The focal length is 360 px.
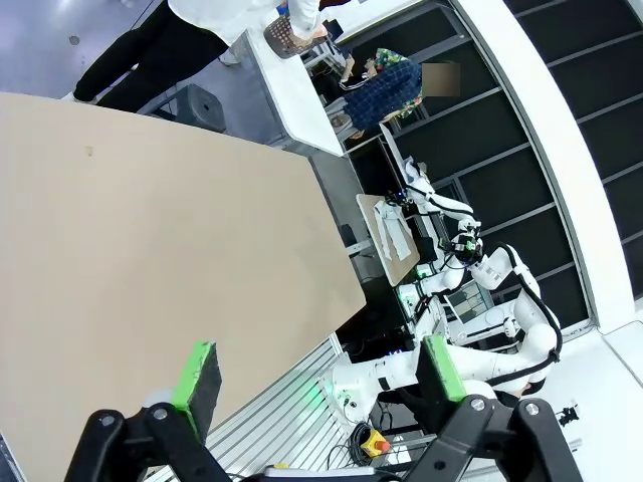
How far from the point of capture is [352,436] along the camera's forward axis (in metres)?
1.106

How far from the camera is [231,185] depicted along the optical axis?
0.837m

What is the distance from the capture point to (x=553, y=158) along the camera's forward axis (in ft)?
11.881

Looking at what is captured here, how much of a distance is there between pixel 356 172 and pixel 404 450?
3.995 meters

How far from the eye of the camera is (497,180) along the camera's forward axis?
4.126 meters

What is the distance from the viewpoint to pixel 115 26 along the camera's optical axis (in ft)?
5.944

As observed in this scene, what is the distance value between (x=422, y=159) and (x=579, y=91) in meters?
2.287

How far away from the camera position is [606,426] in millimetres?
1907

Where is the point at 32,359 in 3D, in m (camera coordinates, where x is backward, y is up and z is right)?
(-0.318, -0.134, -0.339)

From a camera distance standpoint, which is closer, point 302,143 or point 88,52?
point 302,143

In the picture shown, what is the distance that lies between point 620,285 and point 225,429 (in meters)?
4.717

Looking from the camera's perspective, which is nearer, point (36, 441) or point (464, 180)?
point (36, 441)

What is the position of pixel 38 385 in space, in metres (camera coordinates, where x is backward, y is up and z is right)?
(-0.312, -0.162, -0.330)

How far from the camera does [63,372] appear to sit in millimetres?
350

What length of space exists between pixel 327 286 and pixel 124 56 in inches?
46.18

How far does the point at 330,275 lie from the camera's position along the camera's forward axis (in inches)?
44.52

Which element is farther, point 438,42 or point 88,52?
point 438,42

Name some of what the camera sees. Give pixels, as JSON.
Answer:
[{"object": "basket", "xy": [285, 34]}]
